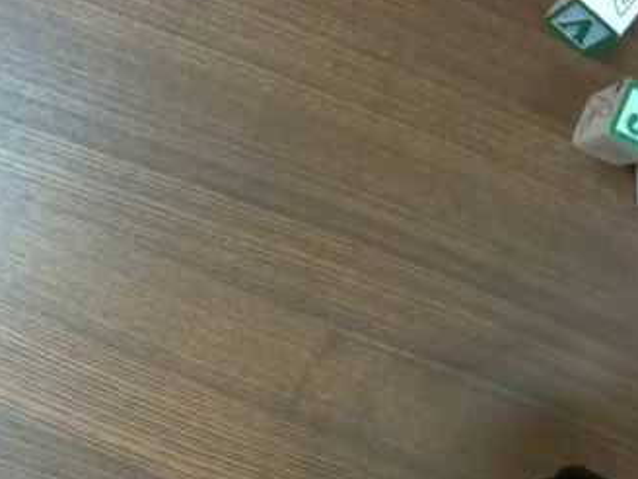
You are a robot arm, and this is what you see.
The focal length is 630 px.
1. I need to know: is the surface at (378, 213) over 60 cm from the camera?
No.
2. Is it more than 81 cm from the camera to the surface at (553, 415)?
No.
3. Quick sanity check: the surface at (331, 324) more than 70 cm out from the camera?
No.
